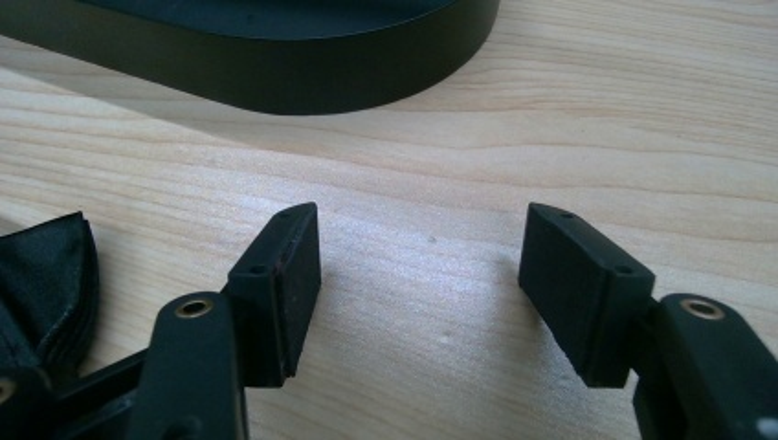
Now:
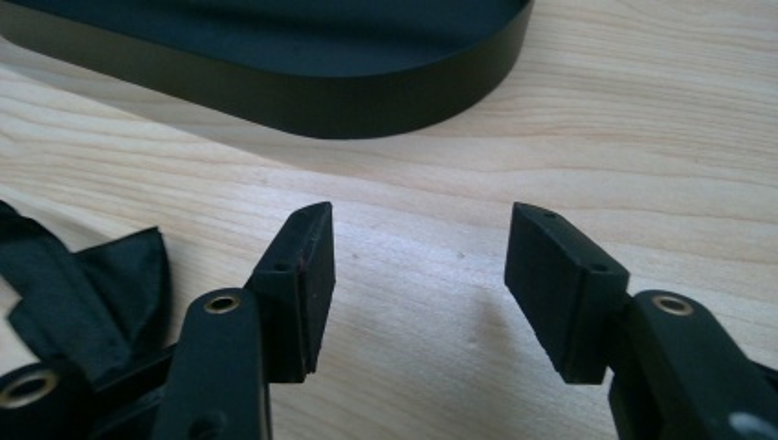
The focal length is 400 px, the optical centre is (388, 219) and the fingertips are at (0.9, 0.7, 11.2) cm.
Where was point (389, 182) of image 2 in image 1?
[353, 161]
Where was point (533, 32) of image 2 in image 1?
[506, 2]
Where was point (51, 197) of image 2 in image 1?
out of view
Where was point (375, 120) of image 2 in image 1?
[337, 92]
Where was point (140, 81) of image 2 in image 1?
[70, 51]
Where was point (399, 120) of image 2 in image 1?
[366, 92]
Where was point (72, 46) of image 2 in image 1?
out of view
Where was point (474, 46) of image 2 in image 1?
[455, 4]
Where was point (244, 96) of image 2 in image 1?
[188, 65]
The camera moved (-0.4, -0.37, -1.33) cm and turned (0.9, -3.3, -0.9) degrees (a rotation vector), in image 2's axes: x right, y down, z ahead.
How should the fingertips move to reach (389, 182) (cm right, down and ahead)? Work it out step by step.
Match in image 1: (353, 161)
Lens distortion: small
Corrected for the turn = (353, 161) rotated by (-0.9, 3.3, 0.9) degrees = (377, 167)
Shift in y = 167 - 182 = -15 px
Pixels from centre = 167 - 219 = -52 px
Depth = (focal length * move down - pixels from centre * move ahead) / shift = (400 * (-0.37) - (-52) * (-1.33)) / (-15) = (-148 - 69.16) / (-15) = -217.16 / (-15) = 14.5 cm
Right of the camera = (x - centre x) * depth / focal length = (389 - 388) * 14.5 / 400 = 0.0 cm
Down from the camera = (y - centre y) * depth / focal length = (182 - 219) * 14.5 / 400 = -1.3 cm
Offset = (right, down, depth) - fingertips = (0.0, -1.3, 14.5) - (0.9, 0.7, 11.2) = (-0.9, -2.0, 3.3) cm
Would the fingertips close on that exact spot? no
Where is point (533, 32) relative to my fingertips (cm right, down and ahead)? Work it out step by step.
Match in image 1: (506, 2)
Lens distortion: small
Corrected for the turn = (506, 2) rotated by (-0.9, 3.3, 0.9) degrees = (534, 8)
Shift in y = 8 - 32 = -24 px
Pixels from centre = 8 - 219 = -211 px
Depth = (focal length * move down - pixels from centre * move ahead) / shift = (400 * (-0.37) - (-211) * (-1.33)) / (-24) = (-148 - 280.63) / (-24) = -428.63 / (-24) = 17.9 cm
Right of the camera = (x - centre x) * depth / focal length = (533 - 388) * 17.9 / 400 = 6.5 cm
Down from the camera = (y - centre y) * depth / focal length = (32 - 219) * 17.9 / 400 = -8.4 cm
Offset = (right, down, depth) - fingertips = (6.5, -8.4, 17.9) - (0.9, 0.7, 11.2) = (5.6, -9.1, 6.7) cm
Would the fingertips close on that exact spot? no
